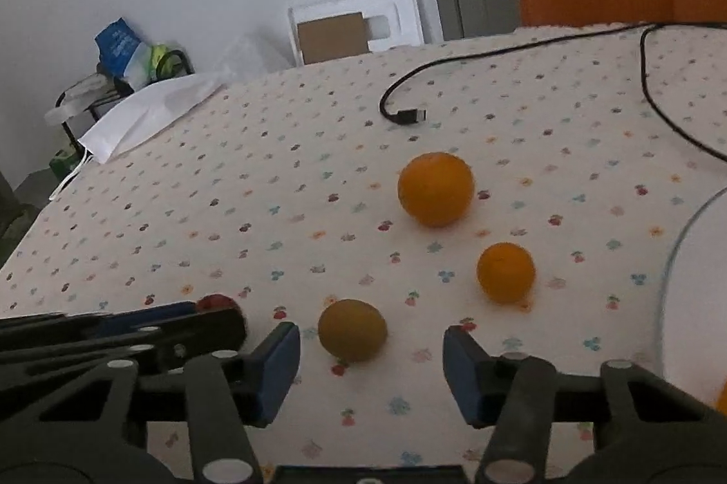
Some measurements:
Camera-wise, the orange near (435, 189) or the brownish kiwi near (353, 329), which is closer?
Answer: the brownish kiwi
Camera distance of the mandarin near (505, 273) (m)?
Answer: approx. 0.190 meters
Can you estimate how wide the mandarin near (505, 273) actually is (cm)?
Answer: approx. 2.5 centimeters
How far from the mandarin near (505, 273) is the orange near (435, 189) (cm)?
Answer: approx. 5.8 centimeters
